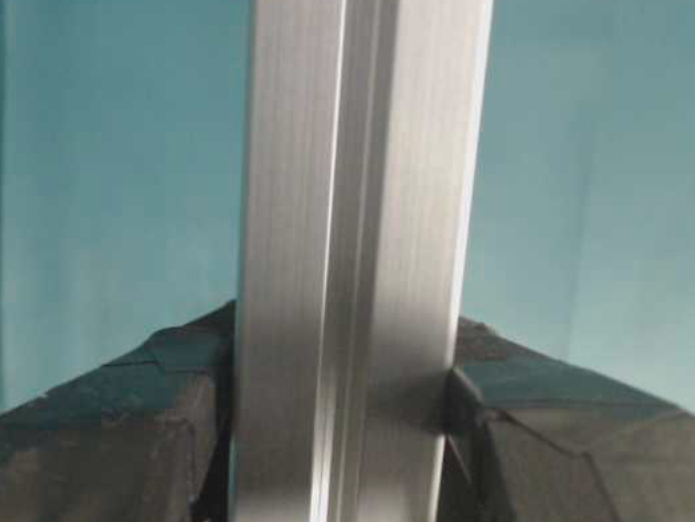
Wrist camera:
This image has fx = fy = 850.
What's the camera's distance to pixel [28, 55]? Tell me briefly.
Looks like 47.3 centimeters.
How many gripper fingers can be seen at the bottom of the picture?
Two
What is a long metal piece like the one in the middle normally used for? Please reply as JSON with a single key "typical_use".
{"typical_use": "building frames or serving as a structural support or track"}
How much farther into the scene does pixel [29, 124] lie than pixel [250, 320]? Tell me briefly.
Looks like 36.8 centimeters.
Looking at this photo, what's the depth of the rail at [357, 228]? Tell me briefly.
About 11.4 centimeters from the camera.
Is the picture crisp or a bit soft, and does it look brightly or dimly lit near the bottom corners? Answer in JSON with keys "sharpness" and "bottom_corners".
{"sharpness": "a bit soft", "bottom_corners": "dim"}
